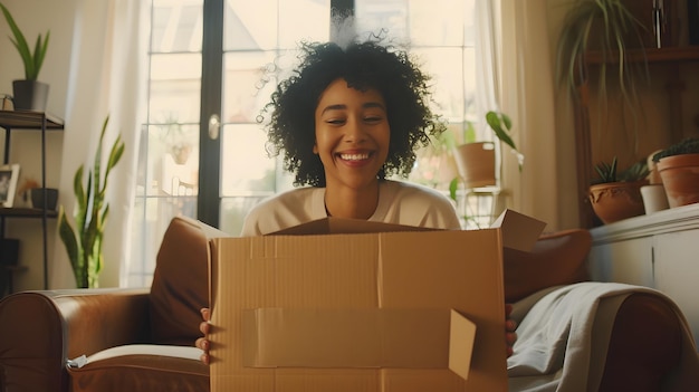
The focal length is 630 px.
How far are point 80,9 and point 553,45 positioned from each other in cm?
244

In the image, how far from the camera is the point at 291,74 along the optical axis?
1.82 metres

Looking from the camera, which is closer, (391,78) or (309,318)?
(309,318)

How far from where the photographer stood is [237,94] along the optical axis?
3361 millimetres

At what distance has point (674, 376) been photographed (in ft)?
3.91

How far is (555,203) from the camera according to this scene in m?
2.92

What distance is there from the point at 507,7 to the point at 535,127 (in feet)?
2.02

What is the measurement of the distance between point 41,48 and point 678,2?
3.20m

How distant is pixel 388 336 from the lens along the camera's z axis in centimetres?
81

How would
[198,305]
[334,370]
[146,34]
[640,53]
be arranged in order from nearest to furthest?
1. [334,370]
2. [198,305]
3. [640,53]
4. [146,34]

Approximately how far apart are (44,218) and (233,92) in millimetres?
1135

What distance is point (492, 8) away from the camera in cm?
314

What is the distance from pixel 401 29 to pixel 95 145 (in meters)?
1.67

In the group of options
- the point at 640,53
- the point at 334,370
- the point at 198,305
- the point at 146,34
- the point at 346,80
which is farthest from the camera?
the point at 146,34

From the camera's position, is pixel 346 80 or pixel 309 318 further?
pixel 346 80

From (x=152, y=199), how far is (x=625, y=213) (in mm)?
2270

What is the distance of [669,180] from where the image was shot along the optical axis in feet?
5.84

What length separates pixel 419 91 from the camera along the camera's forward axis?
181 cm

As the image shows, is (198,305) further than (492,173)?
No

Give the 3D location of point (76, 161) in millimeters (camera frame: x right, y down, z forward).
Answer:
(-1394, -177, 3215)

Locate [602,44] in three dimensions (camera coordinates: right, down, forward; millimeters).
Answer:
(1133, -680, 2820)

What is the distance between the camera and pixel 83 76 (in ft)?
10.7

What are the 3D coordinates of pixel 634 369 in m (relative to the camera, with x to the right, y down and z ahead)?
(0.54, 0.33, 1.19)
